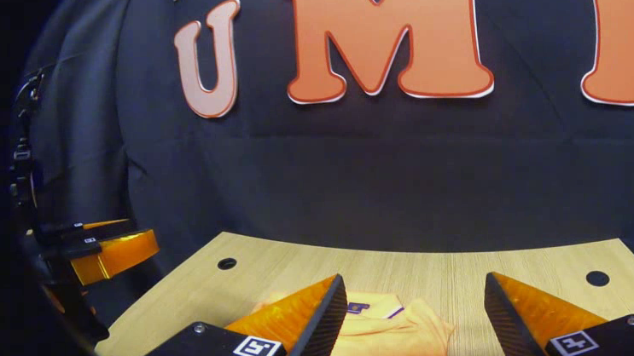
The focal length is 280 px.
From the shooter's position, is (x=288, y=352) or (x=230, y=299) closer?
(x=288, y=352)

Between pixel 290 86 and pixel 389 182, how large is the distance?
0.896ft

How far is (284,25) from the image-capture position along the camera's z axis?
429mm

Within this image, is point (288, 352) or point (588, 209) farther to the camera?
point (588, 209)

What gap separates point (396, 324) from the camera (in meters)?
0.356

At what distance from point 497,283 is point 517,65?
0.365m

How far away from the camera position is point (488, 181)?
0.398m

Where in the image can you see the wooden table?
[508, 269]

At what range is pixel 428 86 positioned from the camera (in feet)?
1.204

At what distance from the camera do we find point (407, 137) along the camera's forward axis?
16.82 inches

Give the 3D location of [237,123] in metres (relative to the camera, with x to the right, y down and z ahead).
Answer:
(-0.184, -0.132, 0.585)

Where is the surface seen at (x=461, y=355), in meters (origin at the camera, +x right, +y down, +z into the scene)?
(0.169, 0.290, 0.265)

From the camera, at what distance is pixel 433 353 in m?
0.282

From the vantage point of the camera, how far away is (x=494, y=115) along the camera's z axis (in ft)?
1.117

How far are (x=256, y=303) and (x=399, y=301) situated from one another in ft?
0.903

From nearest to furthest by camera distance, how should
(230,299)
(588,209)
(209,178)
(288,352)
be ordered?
1. (288,352)
2. (588,209)
3. (230,299)
4. (209,178)

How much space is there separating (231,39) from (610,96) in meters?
0.726

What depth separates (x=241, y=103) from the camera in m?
0.554
